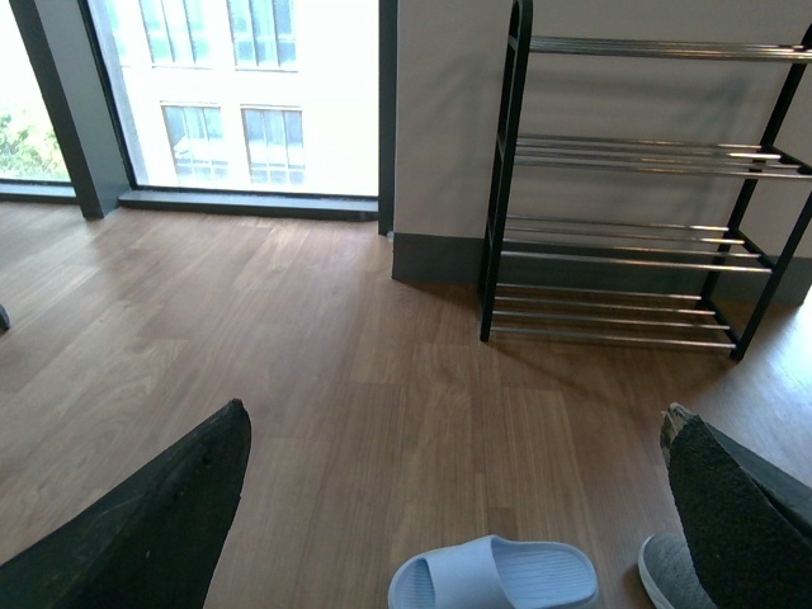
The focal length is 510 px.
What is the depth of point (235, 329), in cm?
99.9
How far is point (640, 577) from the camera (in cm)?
58.7
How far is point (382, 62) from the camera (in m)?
1.285
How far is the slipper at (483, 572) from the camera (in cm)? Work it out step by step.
Actual size ≈ 22.4 cm
Edge pixels: (397, 572), (594, 572)
Size in pixels = 594 − 397 = 197 px
Distance = focal length × actual size ÷ size in pixels = 510 × 22.4 ÷ 197 = 58.0 cm
